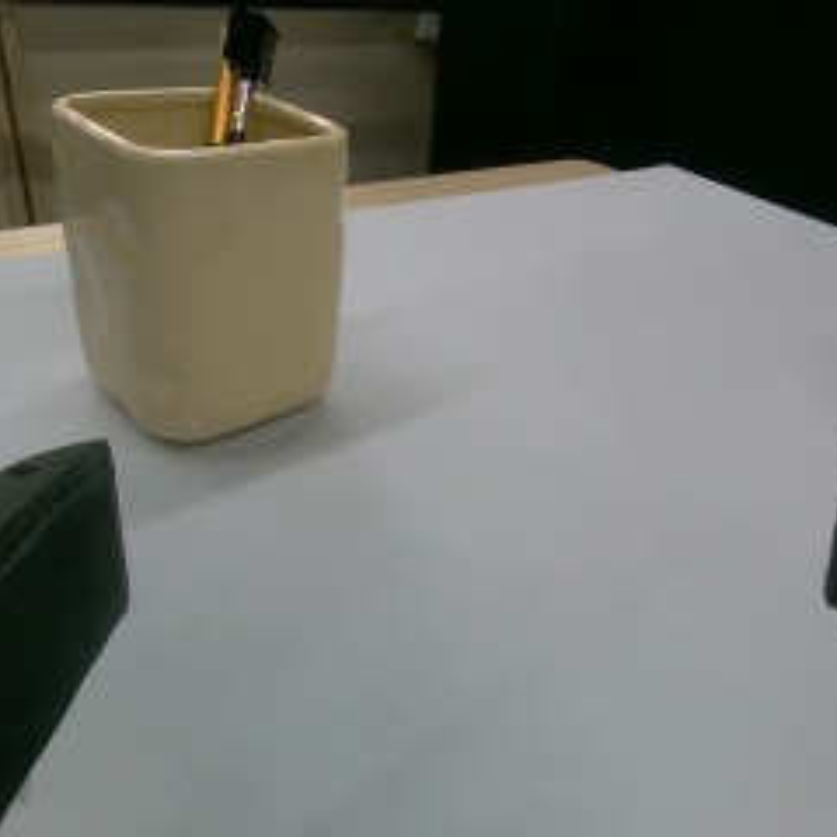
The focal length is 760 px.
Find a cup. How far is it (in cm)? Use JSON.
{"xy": [204, 263], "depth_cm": 24.1}
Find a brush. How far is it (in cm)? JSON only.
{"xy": [238, 68], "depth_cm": 29.2}
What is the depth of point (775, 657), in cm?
23.0
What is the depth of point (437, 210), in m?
0.54
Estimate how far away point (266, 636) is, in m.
0.22
